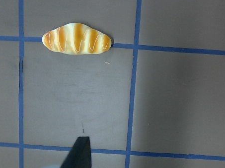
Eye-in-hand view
the toy bread roll at (77, 40) width, estimated (cm) = 6
the toy bread roll at (77, 40) length estimate (cm) = 12
